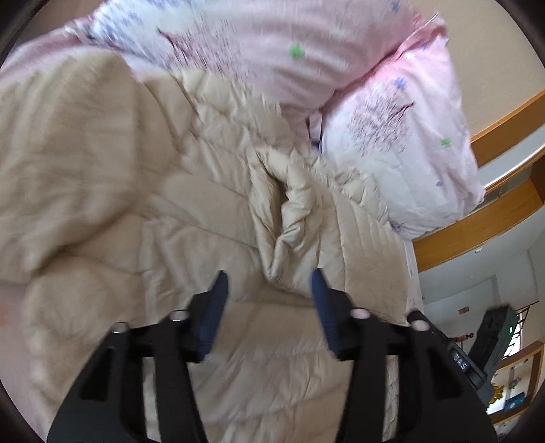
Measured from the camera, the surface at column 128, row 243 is 10 centimeters away.
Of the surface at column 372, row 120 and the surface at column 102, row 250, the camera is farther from the surface at column 372, row 120.
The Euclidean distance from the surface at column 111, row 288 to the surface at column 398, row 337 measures 13 centimeters.
